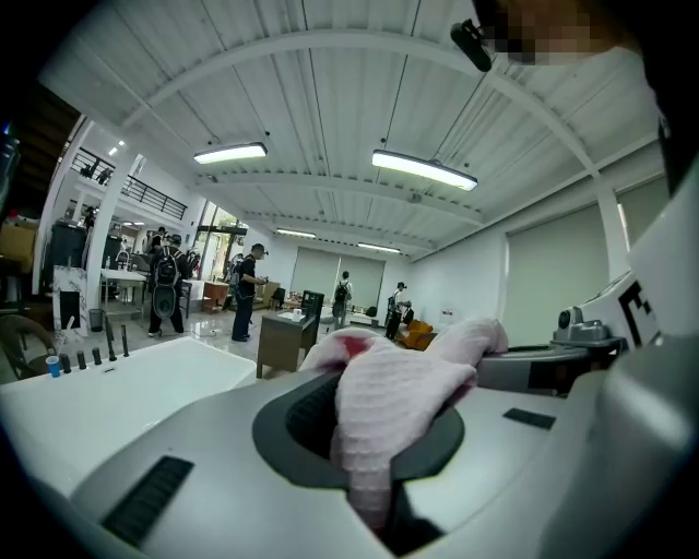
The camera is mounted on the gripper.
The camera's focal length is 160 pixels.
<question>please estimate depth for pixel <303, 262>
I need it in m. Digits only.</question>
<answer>4.8</answer>
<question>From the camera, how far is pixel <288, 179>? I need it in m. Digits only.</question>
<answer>2.3</answer>
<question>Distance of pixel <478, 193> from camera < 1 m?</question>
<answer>nope</answer>
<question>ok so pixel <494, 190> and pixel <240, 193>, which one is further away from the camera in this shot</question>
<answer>pixel <240, 193></answer>
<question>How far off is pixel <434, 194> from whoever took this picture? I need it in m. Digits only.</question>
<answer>2.3</answer>
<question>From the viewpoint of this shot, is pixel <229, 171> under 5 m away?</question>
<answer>yep</answer>
